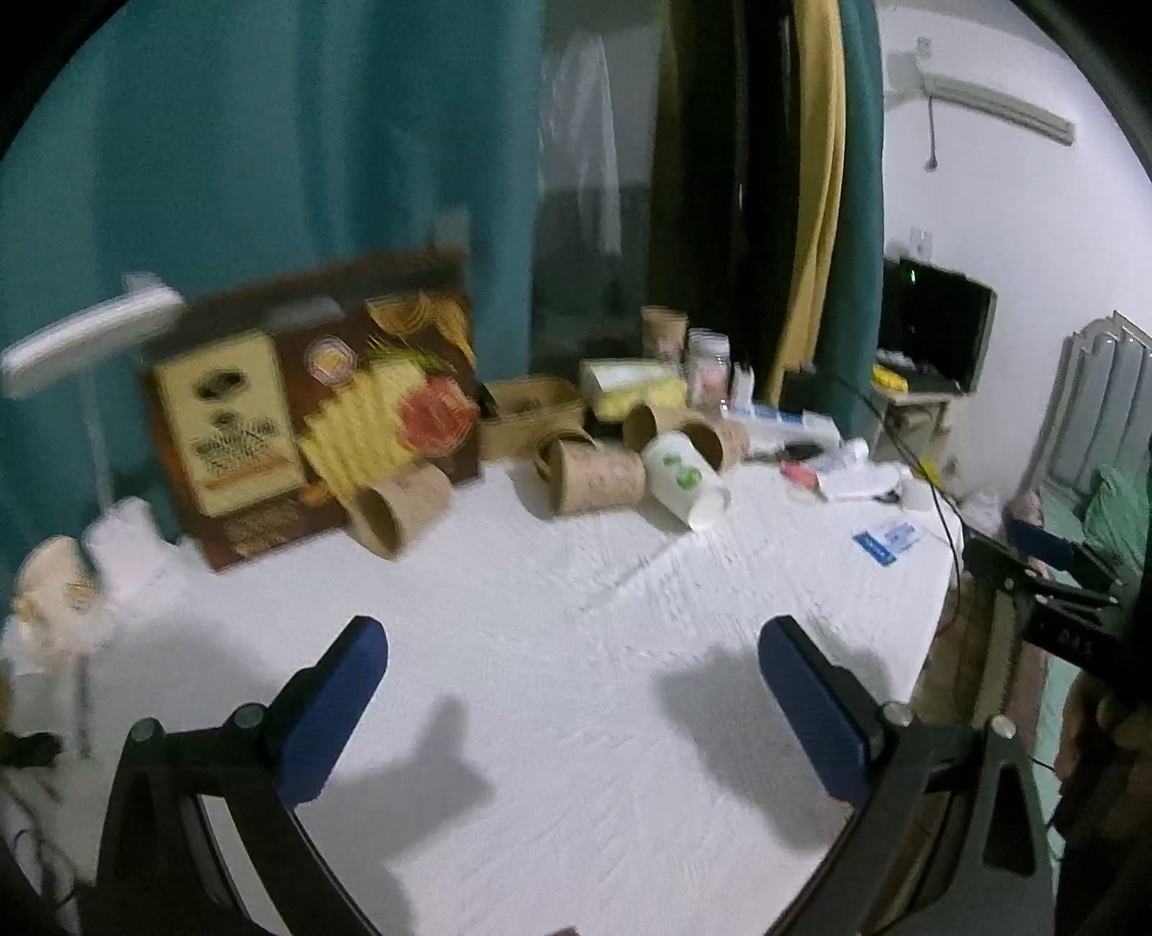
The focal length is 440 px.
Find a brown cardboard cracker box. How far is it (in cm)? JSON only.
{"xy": [294, 391], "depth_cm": 33.0}
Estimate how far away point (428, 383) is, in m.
0.413
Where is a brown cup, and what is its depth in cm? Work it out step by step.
Pixel: (585, 479)
Endpoints: (597, 448), (597, 510)
Span in the image = 510 − 448 = 62 px
Real span ≈ 6.0 cm
Depth = focal length × real span / span in the image = 440 × 6.0 / 62 = 42.6 cm
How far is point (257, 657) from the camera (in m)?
0.273
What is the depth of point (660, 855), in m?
0.184
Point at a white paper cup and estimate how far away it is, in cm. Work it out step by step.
Pixel: (682, 479)
Endpoints: (651, 442), (715, 522)
Span in the image = √((715 − 651)² + (522 − 442)²) = 102 px
Real span ≈ 10.4 cm
Depth = focal length × real span / span in the image = 440 × 10.4 / 102 = 44.9 cm
